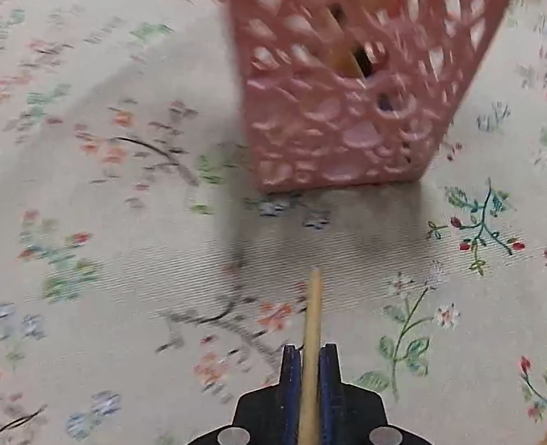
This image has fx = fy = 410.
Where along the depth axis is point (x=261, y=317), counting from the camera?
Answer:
About 141 mm
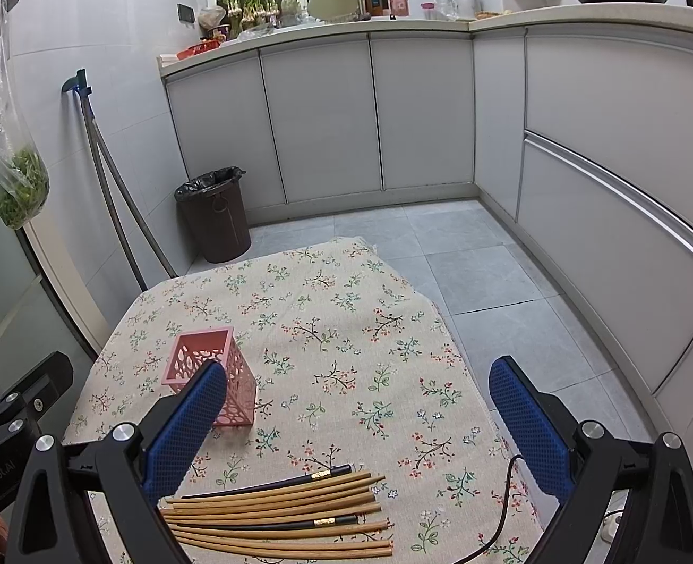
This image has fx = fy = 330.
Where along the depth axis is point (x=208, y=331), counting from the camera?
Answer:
About 353 mm
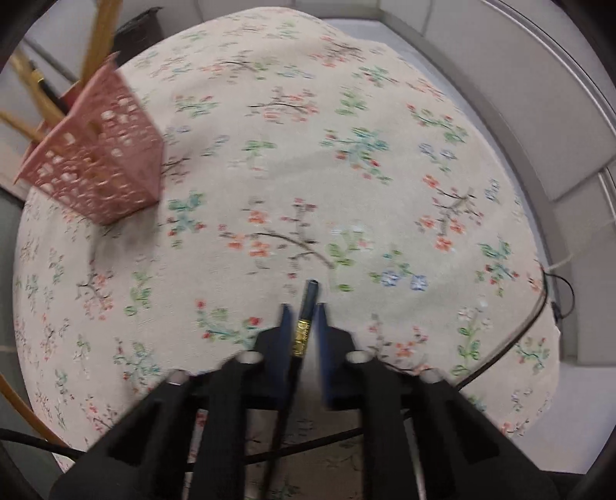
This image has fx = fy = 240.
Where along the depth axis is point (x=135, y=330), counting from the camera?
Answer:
About 124 mm
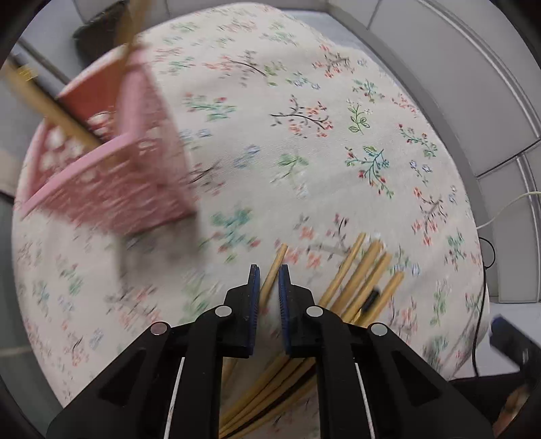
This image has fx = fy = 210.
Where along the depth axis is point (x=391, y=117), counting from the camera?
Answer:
About 177 mm
